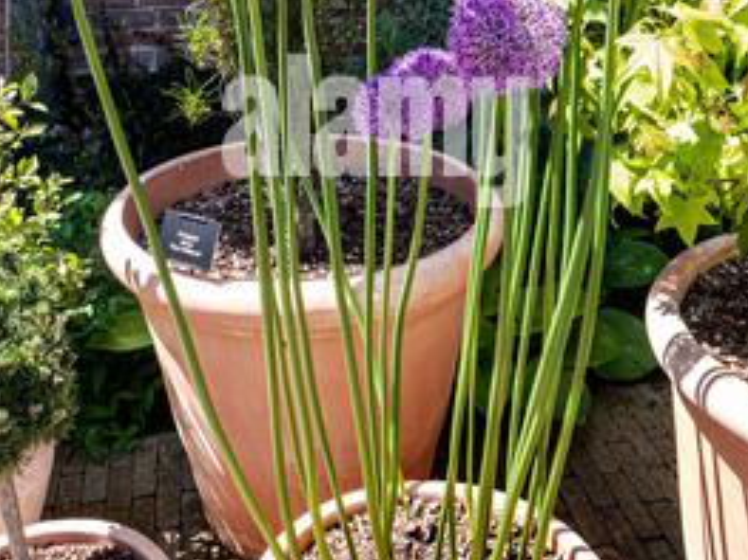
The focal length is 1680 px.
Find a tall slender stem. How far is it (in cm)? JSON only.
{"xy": [592, 297], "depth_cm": 162.0}
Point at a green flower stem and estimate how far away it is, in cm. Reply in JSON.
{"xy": [345, 285], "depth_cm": 172.3}
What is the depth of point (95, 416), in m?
2.69
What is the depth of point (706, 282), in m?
2.08
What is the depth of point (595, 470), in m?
2.54
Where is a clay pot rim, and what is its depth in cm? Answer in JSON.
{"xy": [314, 291], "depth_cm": 214.2}
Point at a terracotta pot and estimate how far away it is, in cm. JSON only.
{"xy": [246, 359], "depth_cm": 219.5}
